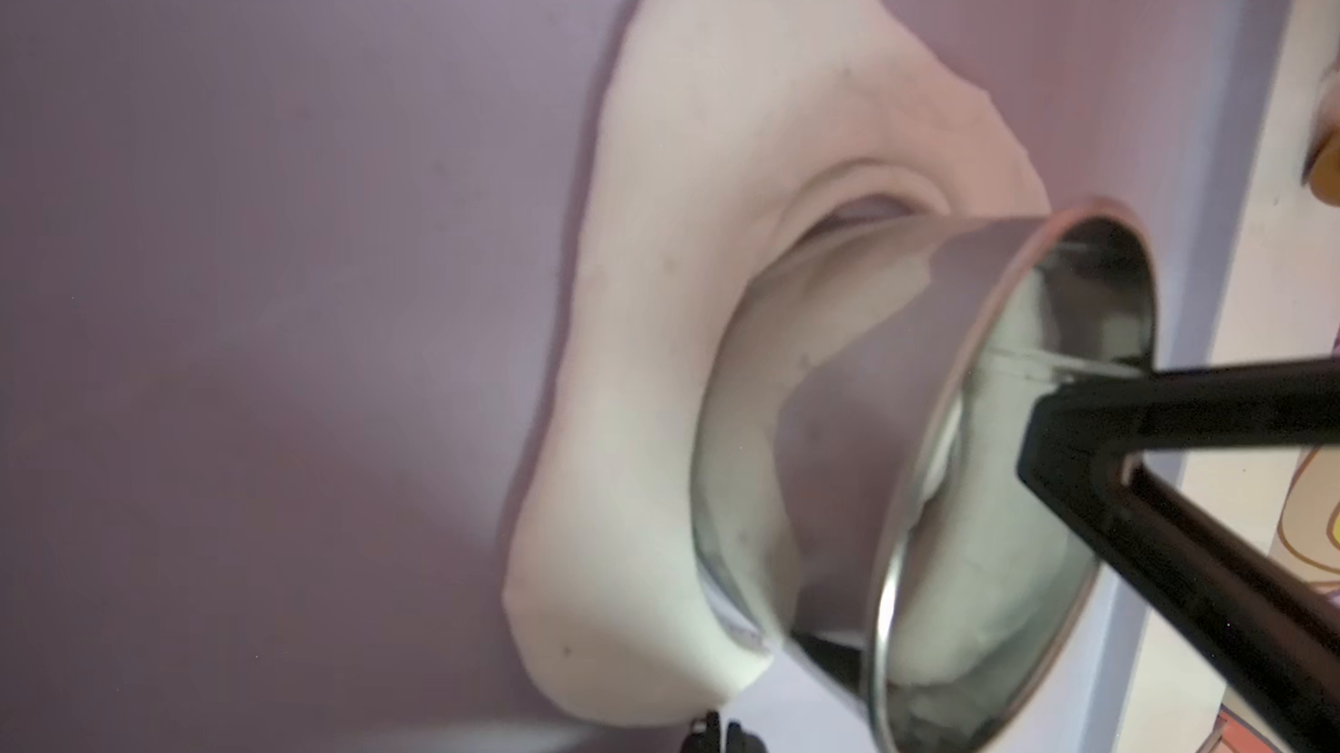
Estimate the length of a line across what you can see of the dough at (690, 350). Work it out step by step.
Real size ~ 9.2 cm
Edge pixels: (514, 635), (895, 20)
Size in pixels = sqrt((895 - 514)**2 + (635 - 20)**2) = 723 px
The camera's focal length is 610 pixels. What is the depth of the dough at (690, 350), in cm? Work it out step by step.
Depth = focal length * real size / size in pixels = 610 * 9.2 / 723 = 7.8 cm
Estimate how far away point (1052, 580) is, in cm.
10.8
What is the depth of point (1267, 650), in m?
0.082
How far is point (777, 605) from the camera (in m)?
0.082
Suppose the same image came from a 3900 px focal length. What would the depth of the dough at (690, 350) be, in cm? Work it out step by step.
Depth = focal length * real size / size in pixels = 3900 * 9.2 / 723 = 49.6 cm
